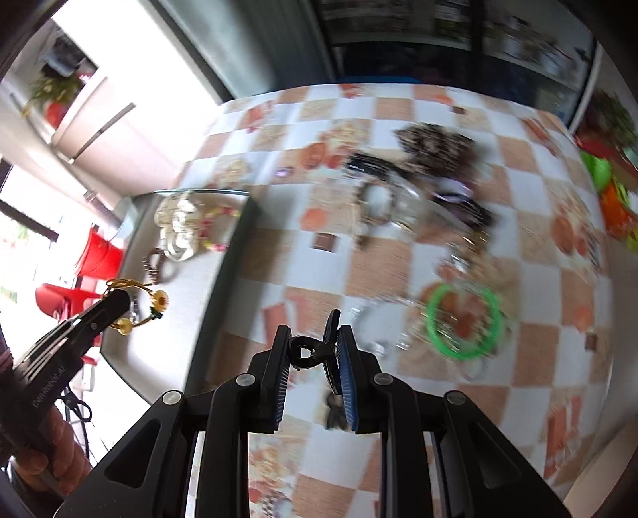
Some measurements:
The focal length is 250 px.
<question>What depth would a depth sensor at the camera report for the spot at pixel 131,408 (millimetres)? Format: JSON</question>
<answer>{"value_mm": 269}</answer>
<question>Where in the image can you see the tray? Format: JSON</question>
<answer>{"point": [223, 271]}</answer>
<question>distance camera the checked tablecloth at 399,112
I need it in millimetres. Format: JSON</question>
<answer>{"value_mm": 301}</answer>
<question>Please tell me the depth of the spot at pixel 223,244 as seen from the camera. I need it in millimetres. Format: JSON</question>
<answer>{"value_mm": 295}</answer>
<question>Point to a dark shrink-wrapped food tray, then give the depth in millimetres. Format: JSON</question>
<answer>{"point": null, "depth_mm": null}</answer>
